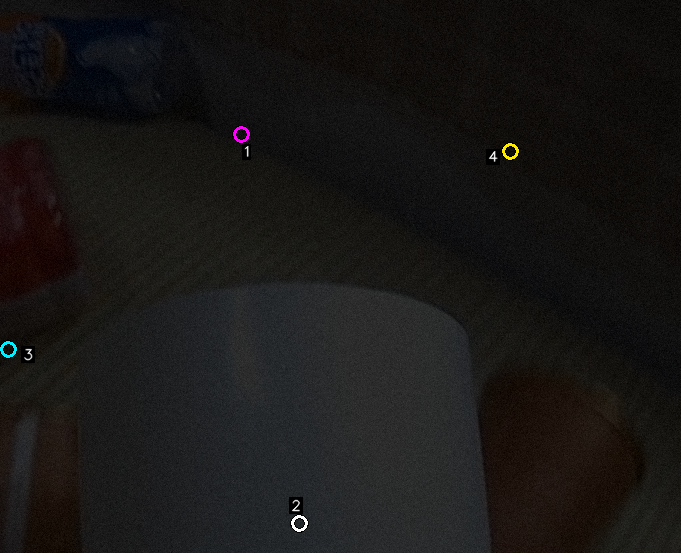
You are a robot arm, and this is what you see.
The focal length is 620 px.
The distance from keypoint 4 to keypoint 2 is 24 centimeters.
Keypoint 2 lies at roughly 7 centimeters from the camera.
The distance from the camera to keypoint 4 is 28 centimeters.
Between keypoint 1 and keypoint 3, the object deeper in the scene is keypoint 1.
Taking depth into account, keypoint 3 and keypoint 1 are 20 centimeters apart.
